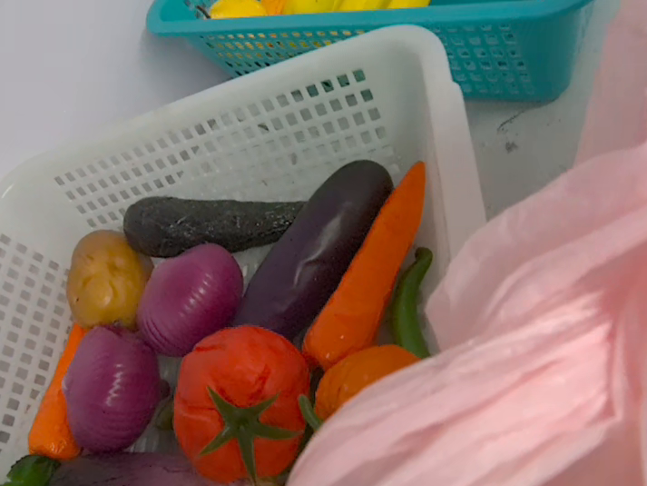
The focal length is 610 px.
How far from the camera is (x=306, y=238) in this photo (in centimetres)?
37.2

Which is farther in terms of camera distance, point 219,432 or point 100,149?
point 100,149

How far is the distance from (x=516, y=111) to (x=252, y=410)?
10.21 inches

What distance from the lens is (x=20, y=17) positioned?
43.5 centimetres

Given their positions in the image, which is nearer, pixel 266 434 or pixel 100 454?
pixel 266 434

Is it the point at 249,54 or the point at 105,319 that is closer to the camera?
the point at 105,319

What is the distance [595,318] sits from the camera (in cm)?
8.2

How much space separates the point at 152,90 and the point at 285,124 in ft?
0.646

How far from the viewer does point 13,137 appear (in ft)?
1.484

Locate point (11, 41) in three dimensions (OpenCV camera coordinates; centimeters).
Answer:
(-23.2, -14.0, 43.4)

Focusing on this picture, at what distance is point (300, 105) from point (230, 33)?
9.0 cm

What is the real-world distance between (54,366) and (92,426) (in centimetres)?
10.0

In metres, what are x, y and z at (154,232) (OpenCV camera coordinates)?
(-0.119, -0.008, 0.421)

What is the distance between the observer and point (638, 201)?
0.271ft

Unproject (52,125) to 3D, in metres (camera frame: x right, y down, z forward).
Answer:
(-0.218, -0.088, 0.475)

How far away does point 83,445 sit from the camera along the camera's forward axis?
1.221 feet

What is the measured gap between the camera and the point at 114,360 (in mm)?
370

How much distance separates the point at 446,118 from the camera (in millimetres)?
308

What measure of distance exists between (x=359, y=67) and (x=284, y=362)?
16.9 centimetres

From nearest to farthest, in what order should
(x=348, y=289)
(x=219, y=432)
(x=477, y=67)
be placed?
(x=219, y=432) → (x=348, y=289) → (x=477, y=67)

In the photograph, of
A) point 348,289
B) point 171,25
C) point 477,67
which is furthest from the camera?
point 171,25

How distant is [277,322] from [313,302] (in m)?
0.024

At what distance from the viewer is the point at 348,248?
1.221ft
